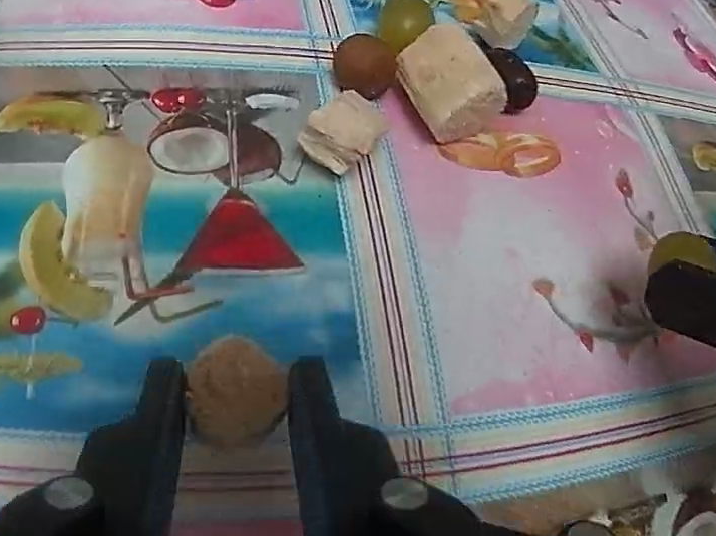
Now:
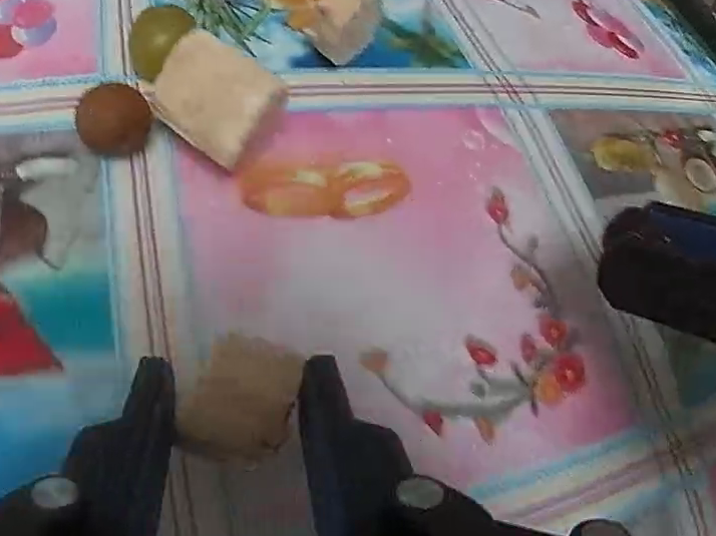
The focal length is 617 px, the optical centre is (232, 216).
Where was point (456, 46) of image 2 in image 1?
[586, 54]
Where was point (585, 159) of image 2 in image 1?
[686, 159]
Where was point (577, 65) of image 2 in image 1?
[678, 83]
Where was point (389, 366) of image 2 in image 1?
[554, 292]
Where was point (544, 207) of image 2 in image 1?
[657, 190]
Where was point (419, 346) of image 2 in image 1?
[574, 281]
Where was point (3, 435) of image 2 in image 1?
[250, 318]
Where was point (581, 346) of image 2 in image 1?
hidden
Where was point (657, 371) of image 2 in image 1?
out of view
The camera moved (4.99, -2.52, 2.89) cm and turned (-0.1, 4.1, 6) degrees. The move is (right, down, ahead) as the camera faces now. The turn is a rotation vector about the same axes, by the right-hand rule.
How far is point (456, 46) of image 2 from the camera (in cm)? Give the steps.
Same point in image 1: (586, 54)
Lens distortion: too large to triangulate
Depth by eye ≈ 23.7 cm
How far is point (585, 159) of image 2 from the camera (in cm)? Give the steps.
Same point in image 1: (686, 159)
Lens distortion: too large to triangulate
Depth by eye ≈ 20.7 cm
